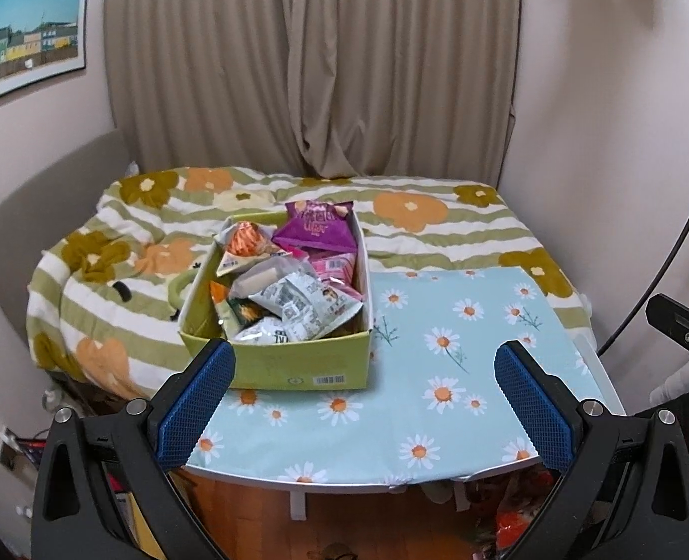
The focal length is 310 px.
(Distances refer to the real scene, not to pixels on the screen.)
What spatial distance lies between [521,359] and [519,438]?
1.173ft

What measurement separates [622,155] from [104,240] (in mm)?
1809

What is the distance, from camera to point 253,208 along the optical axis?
114.2 centimetres

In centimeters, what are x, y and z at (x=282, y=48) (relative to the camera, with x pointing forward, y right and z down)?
(111.3, -30.9, -104.6)

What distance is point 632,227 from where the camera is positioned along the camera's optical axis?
2.080 ft

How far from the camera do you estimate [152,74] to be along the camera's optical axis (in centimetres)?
107.4

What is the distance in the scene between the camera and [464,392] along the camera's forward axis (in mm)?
413

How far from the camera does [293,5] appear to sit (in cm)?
91.6

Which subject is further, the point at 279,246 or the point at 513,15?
the point at 513,15

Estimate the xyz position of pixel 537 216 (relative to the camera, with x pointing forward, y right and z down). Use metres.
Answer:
(1.179, 0.865, -0.272)

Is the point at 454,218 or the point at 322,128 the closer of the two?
the point at 454,218

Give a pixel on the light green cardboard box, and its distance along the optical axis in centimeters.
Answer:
[329, 379], 39.7 centimeters

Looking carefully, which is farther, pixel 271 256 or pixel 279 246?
pixel 279 246

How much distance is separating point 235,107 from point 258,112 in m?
0.138

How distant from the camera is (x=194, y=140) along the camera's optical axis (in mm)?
1375

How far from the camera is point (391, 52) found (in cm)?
113.2

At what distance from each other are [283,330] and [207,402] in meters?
0.314

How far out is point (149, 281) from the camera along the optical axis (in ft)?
2.865

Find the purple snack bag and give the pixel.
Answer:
[317,228]
